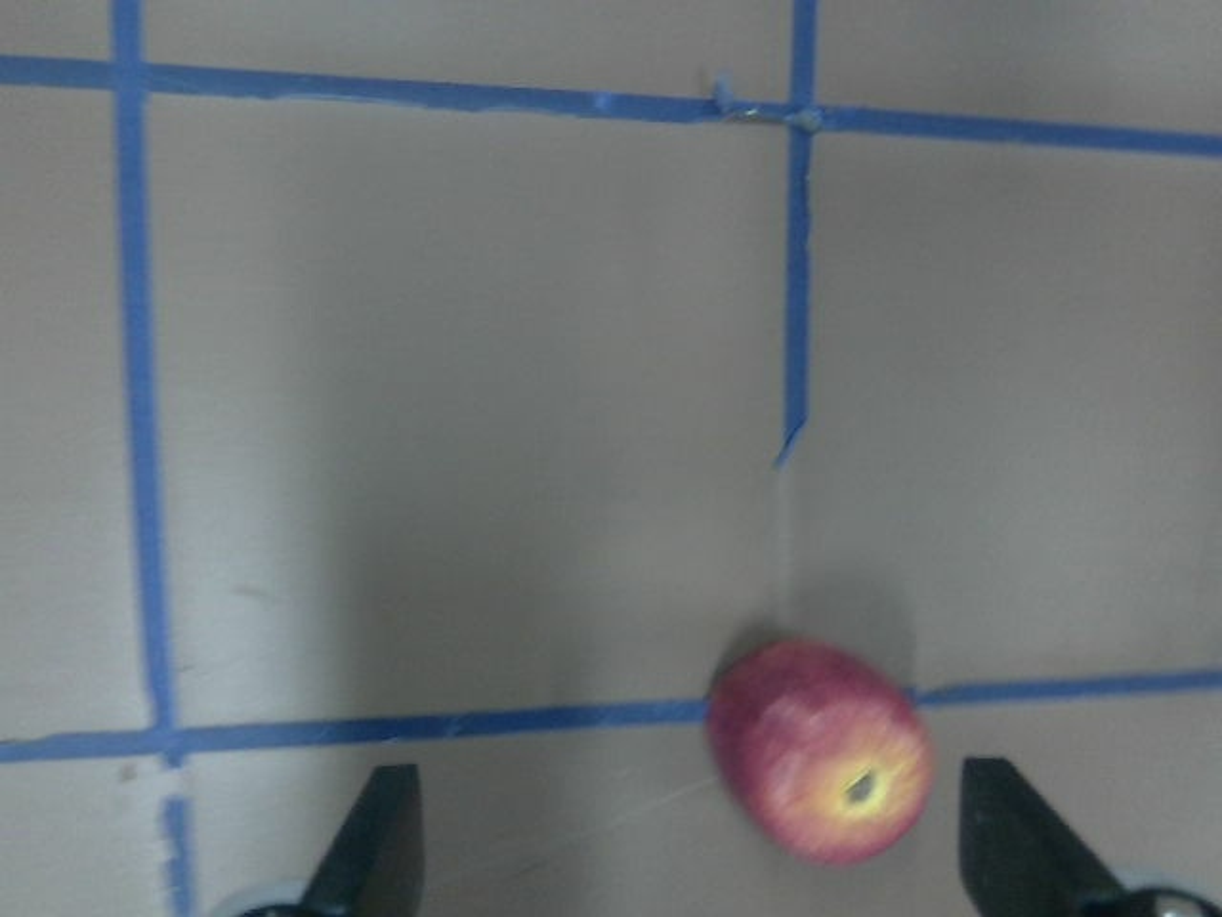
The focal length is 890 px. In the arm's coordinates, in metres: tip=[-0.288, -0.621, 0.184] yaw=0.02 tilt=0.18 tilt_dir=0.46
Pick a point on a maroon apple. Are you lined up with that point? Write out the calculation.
Maroon apple: at (821, 746)
Where the gripper would land: (573, 594)
Gap right in the picture ≈ 0.078 m
Gap up in the picture ≈ -0.046 m
Picture right, in the arm's axes = (cos(yaw), sin(yaw)) = (cos(0.02), sin(0.02)) = (1.000, 0.020)
Picture up, in the arm's axes = (-sin(yaw), cos(yaw)) = (-0.020, 1.000)
Move = gap right * picture right + gap up * picture up = 0.078 * (1.000, 0.020) + (-0.046) * (-0.020, 1.000) = (0.079, -0.044) m
Target = tip + move = (-0.288, -0.621) + (0.079, -0.044) = (-0.209, -0.665) m
Distance to move = sqrt(0.079^2 + (-0.044)^2) = 0.090 m
Lined up (within 0.02 m)? 0.090 >= 0.02, so no
